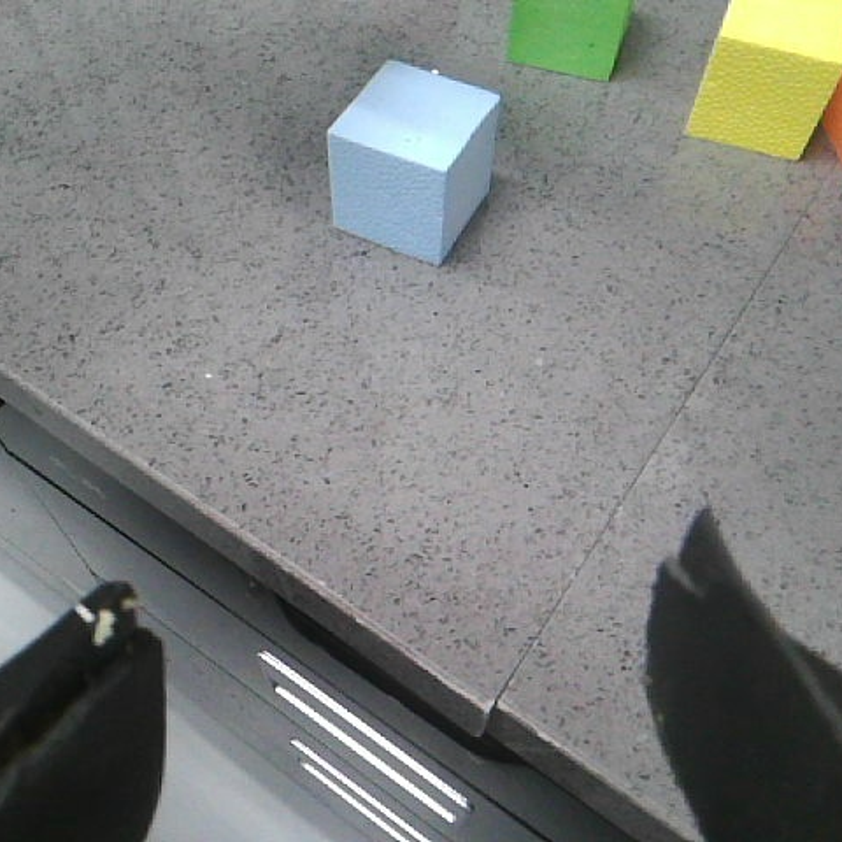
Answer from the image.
How far must the fingertips go to be at the resting block at (413,158) in cm? Answer in JSON. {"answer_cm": 29.2}
